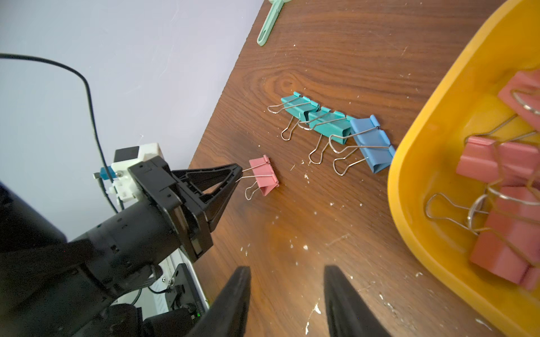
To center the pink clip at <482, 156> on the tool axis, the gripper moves 14.3 cm right and 3.7 cm up.
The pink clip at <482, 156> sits 16.0 cm from the gripper's fingertips.
